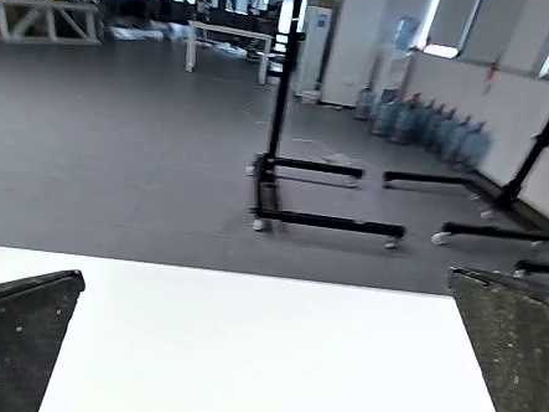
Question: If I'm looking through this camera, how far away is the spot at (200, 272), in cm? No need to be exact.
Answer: 42

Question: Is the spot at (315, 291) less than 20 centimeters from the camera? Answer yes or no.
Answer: no

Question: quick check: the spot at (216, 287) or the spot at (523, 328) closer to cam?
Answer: spot at (523, 328)

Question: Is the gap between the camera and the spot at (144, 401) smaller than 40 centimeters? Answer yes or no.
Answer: yes

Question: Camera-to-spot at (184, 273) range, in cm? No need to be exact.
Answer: 41

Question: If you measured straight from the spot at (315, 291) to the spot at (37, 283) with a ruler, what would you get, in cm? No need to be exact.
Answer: 38

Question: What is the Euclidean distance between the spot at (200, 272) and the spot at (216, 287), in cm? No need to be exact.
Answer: 3

